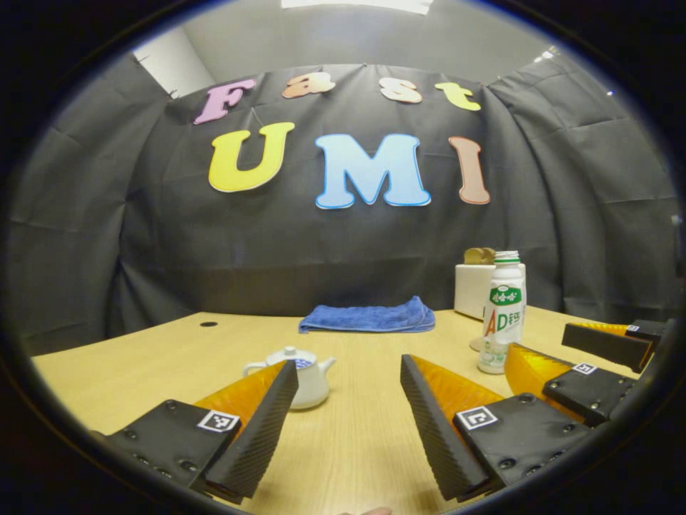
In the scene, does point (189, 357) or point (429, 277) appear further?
point (429, 277)

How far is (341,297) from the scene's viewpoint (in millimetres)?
767

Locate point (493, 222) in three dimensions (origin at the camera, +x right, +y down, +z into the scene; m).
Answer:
(0.601, -0.167, 0.762)

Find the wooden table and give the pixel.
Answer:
(349, 443)

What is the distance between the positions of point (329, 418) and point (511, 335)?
293 millimetres

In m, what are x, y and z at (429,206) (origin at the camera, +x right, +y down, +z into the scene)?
(0.311, -0.212, 0.766)

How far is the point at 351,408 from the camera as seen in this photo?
24.5 cm

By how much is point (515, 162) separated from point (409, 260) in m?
0.799

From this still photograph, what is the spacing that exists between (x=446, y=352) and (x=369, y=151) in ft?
2.588

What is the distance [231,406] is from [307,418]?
211 millimetres

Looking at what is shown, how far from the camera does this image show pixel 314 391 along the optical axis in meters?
0.245

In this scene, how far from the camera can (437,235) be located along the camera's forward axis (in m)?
0.761

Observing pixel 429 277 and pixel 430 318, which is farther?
pixel 429 277

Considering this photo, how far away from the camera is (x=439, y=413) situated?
0.069 meters

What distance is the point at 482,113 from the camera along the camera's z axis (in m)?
0.797

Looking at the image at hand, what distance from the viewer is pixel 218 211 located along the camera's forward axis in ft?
2.554

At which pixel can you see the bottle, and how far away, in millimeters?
[504, 311], 266 millimeters

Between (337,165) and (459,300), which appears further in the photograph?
(337,165)

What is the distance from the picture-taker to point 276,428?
79mm

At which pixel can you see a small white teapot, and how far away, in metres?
(303, 379), 0.241 metres
